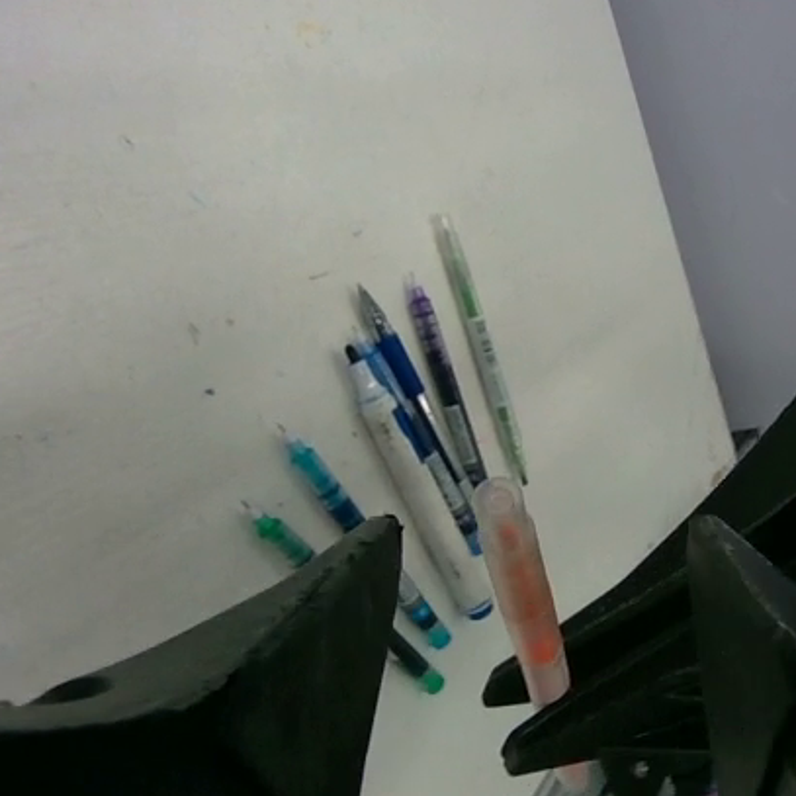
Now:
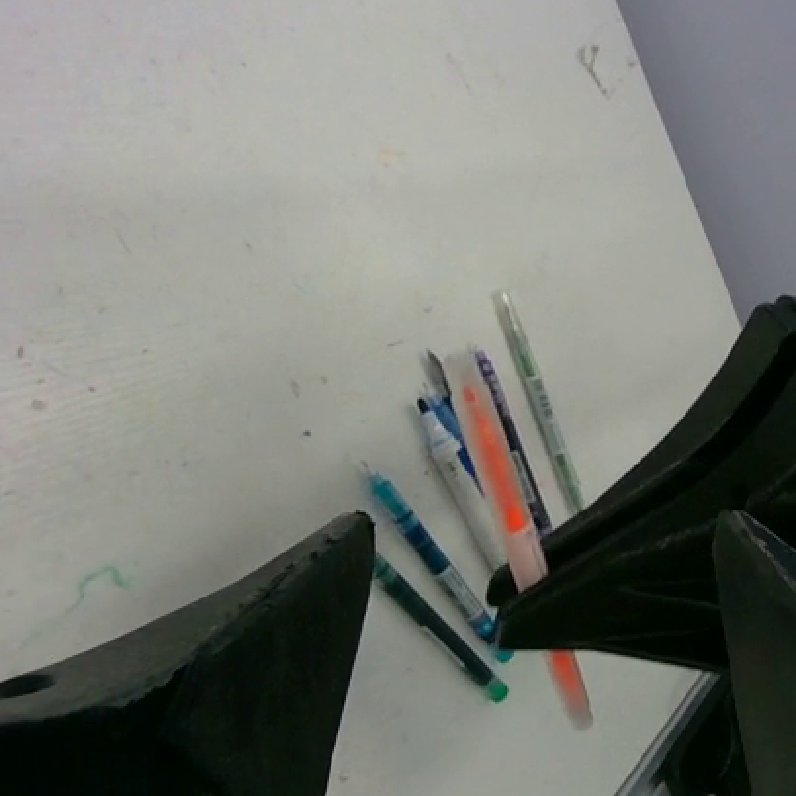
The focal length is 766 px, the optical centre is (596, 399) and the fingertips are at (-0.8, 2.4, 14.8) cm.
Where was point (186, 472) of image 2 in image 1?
[46, 447]
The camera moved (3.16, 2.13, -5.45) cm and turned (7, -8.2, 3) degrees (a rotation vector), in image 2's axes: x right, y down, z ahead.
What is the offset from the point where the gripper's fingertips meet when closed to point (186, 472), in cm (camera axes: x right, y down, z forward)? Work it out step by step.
Match in image 1: (46, 447)
Lens distortion: small
Without the rotation = (46, 447) rotated by (-7, 8.2, -3) degrees = (196, 558)
Disparity in y = 558 − 472 = 86 px
Pixels from centre = 558 − 399 = 159 px
Depth = (focal length × move down − pixels from centre × move ahead) ÷ disparity = (766 × 2.13 − 159 × (-5.45)) ÷ 86 = (1631.58 − (-866.55)) ÷ 86 = 2498.13 ÷ 86 = 29.0 cm
Right of the camera ≈ -15.7 cm
Down from the camera ≈ 2.8 cm
From the fingertips = (right, down, depth) − fingertips = (-15.7, 2.8, 29.0) − (-0.8, 2.4, 14.8) = (-14.9, 0.4, 14.2) cm
Would closing now pinch that exact spot? no
